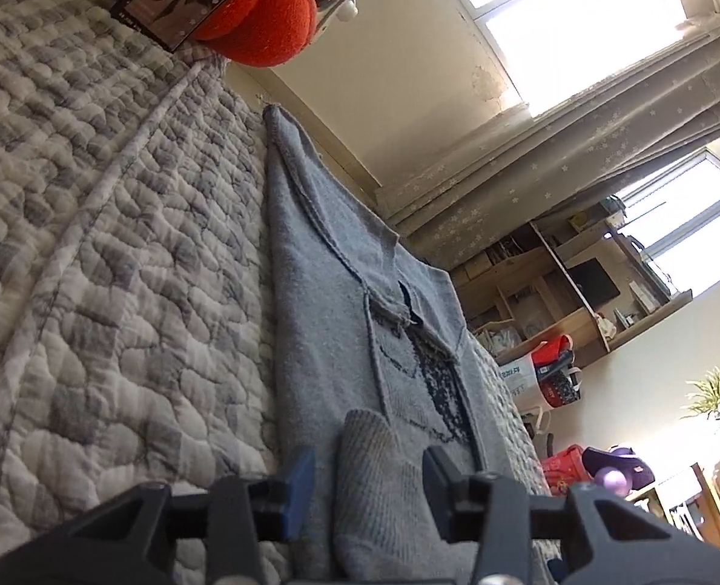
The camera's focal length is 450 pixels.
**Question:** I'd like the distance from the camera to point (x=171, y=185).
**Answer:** 218 mm.

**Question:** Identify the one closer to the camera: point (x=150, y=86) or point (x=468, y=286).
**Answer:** Point (x=150, y=86).

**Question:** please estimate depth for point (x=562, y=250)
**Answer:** 2681 mm.

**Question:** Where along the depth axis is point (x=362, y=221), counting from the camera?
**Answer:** 447 mm.

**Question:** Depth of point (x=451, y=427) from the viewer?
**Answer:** 338 mm.

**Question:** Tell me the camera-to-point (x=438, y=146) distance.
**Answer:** 2437 mm.

